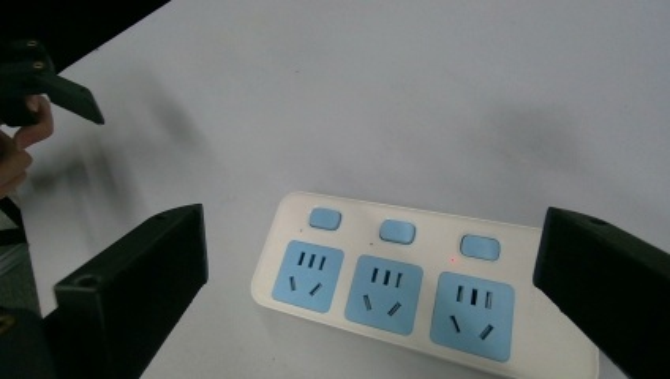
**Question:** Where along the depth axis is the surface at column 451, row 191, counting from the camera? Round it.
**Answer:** About 9 inches from the camera.

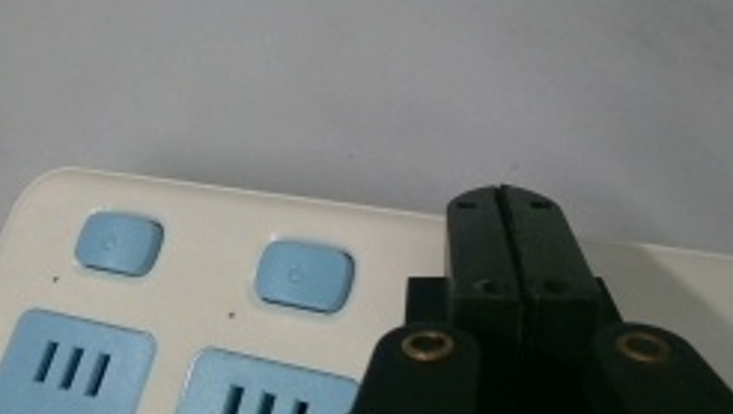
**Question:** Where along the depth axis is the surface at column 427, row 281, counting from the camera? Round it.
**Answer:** About 4 inches from the camera.

